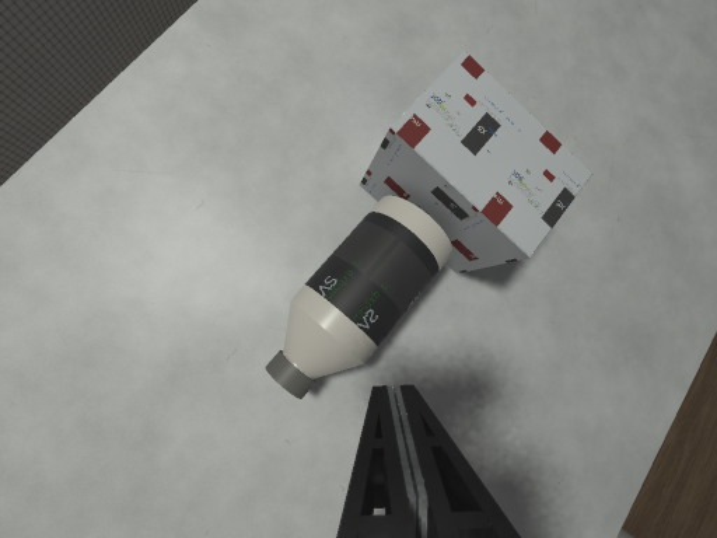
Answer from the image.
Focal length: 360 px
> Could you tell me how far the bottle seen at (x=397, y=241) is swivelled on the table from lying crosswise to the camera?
~49°
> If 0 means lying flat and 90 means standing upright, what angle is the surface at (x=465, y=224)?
~90°
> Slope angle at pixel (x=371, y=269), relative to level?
~13°
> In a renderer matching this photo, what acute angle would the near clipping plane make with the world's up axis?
~78°
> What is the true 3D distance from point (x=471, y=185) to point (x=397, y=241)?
~5 centimeters
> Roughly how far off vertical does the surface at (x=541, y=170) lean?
~90°
